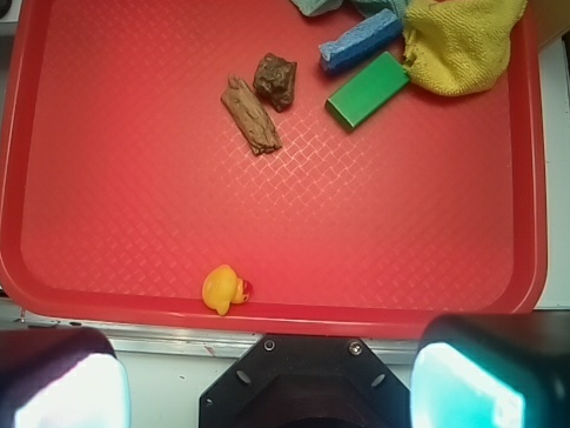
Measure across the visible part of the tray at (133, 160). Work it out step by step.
Actual size ≈ 42.0 cm
Edges: (3, 125), (542, 147)
Size in pixels = √((542 - 3)² + (147 - 125)²) = 539 px
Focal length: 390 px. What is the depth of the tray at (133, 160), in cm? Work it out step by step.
Depth = focal length × actual size / size in pixels = 390 × 42.0 / 539 = 30.4 cm
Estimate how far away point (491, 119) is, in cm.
30.0
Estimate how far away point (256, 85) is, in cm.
29.3
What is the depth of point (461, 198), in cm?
29.4
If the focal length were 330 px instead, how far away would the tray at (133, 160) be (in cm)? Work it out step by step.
Depth = focal length × actual size / size in pixels = 330 × 42.0 / 539 = 25.7 cm
